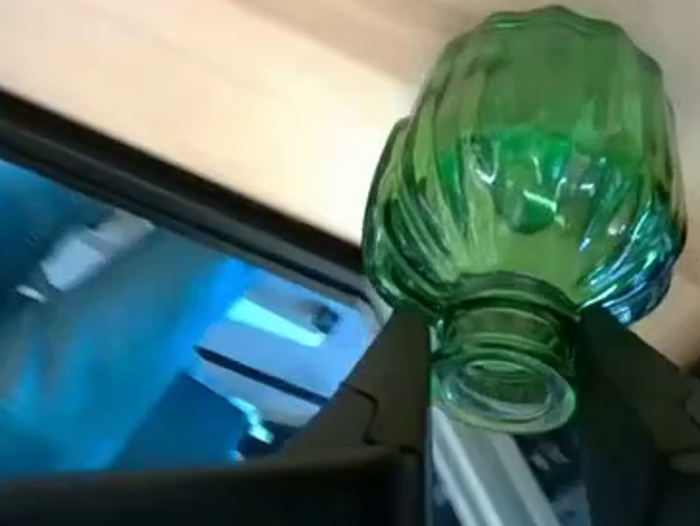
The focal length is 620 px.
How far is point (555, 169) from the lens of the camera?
0.097m

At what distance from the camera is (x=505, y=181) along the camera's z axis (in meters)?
0.098

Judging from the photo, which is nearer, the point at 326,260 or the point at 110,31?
the point at 110,31

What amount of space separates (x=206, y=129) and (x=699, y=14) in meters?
0.146

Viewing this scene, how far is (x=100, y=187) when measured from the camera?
22.6cm

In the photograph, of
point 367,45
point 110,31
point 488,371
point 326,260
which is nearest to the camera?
point 488,371

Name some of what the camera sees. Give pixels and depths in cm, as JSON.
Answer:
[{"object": "green vase", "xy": [524, 215], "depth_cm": 9.7}]

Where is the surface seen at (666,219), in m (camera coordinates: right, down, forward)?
(0.056, -0.007, 0.102)

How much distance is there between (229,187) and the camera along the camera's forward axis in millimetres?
220

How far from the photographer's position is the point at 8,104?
221 millimetres

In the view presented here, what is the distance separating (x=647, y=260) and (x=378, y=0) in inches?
3.65

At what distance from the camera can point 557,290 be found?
0.311 feet

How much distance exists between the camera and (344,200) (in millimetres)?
206

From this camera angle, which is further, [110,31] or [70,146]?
[70,146]

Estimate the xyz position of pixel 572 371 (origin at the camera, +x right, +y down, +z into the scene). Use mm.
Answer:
(33, 16, 89)

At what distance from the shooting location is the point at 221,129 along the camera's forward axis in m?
0.203

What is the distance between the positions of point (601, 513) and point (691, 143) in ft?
0.369

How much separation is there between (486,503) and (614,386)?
12.0 centimetres
